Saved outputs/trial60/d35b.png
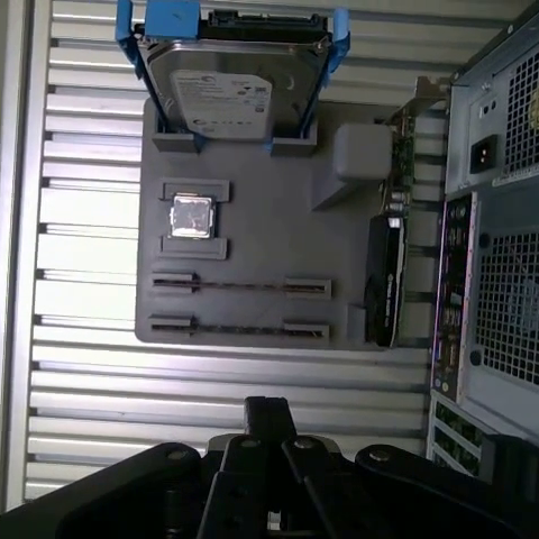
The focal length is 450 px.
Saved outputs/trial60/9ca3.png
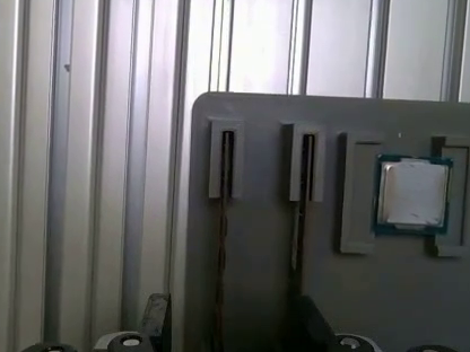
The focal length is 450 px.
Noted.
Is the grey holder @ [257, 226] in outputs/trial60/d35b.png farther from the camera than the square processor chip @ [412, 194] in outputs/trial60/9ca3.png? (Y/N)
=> Y
